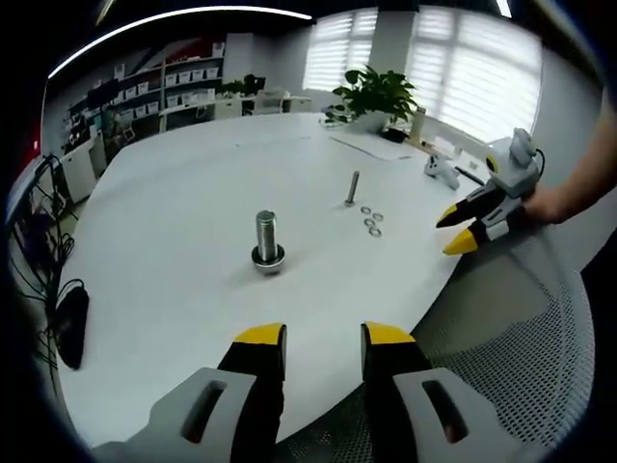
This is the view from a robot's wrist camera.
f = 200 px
1. Do you think pixel column 190, row 295 or pixel column 169, row 107 is closer to the camera?
pixel column 190, row 295
2. the depth at pixel column 318, row 221 (inches)?
approximately 11.7 inches
3. Say whether pixel column 419, row 272 sits closer to the lens than pixel column 219, row 205 does. Reply YES or NO.
YES
4. dist pixel column 169, row 107 to pixel column 419, row 272 (inches)?
approximately 223.3 inches
5. Pixel column 190, row 295 from pixel column 189, row 244, distance (inches)?
approximately 3.1 inches
